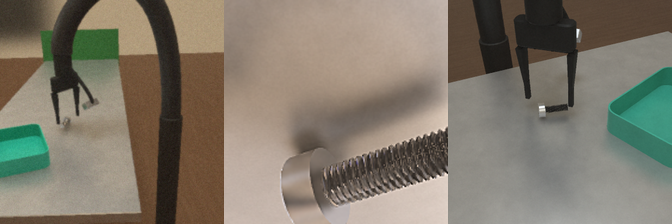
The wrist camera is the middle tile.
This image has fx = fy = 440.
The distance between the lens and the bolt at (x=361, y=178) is 15 centimeters.
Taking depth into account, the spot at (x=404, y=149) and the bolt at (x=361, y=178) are 2 centimeters apart.
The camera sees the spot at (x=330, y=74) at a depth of 14 centimeters.
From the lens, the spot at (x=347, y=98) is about 15 centimeters away.
